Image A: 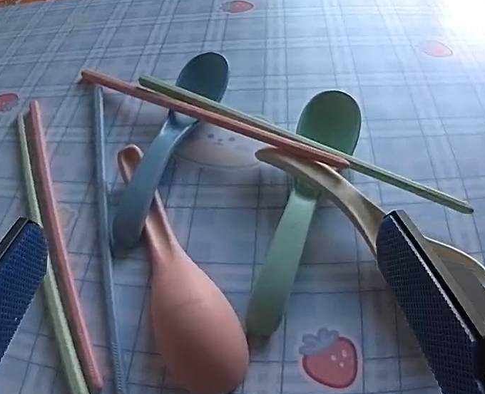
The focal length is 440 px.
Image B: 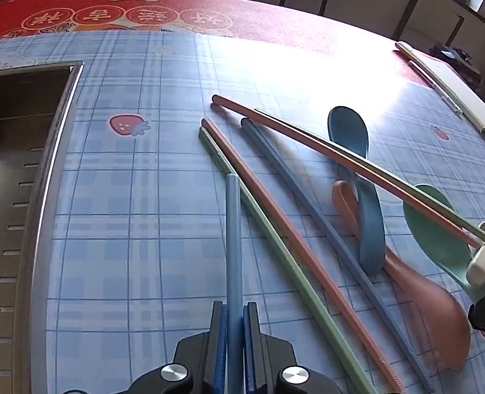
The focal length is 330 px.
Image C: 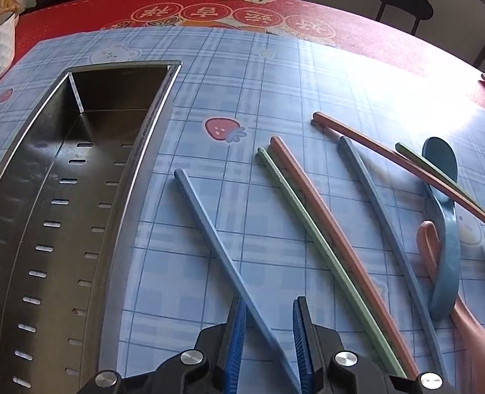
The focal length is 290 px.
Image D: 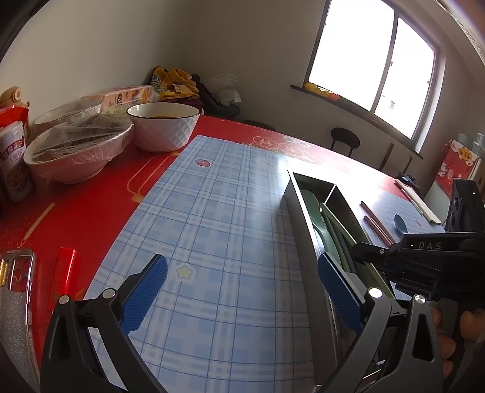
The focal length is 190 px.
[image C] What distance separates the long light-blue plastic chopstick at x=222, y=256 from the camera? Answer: Around 0.142 m
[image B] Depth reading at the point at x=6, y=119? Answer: Around 0.197 m
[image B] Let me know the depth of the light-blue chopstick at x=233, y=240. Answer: Around 0.149 m
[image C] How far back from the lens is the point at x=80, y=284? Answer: Around 0.129 m
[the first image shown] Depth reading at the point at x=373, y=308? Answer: Around 0.196 m
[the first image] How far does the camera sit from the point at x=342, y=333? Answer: Around 0.190 m
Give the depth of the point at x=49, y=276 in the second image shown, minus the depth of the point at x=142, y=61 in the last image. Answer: -0.439 m
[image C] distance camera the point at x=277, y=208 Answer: Around 0.165 m
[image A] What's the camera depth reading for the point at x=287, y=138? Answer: Around 0.233 m
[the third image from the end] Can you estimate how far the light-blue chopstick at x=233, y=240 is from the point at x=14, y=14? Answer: Around 0.482 m
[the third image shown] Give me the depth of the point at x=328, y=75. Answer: Around 0.260 m
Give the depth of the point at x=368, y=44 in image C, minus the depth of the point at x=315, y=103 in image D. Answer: -0.779 m
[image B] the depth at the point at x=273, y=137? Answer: Around 0.247 m
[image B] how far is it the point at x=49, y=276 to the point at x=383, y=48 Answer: Around 0.610 m
